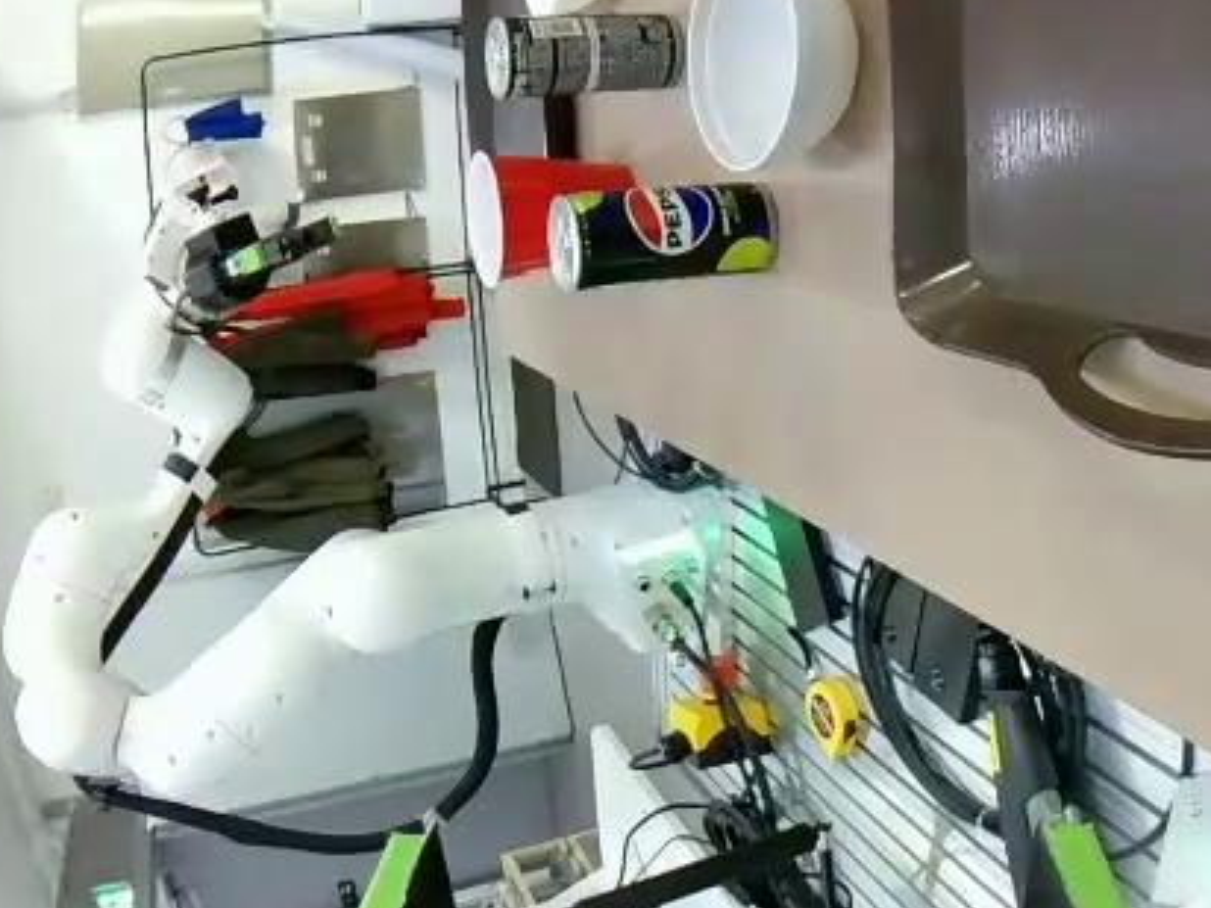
**Question:** teleop here, will the can @ x=703, y=230 fit between the pads at 10 centimetres open? Yes or no?
**Answer:** yes

**Question:** The can @ x=703, y=230 — real length (cm)? No need to be exact. Say it as you would aloud.
**Answer:** twelve centimetres

**Question:** How far is the bowl @ x=750, y=69 away from the can @ x=703, y=230 (cm)? No need to be exact. Say it as you would aloud.
**Answer:** nine centimetres

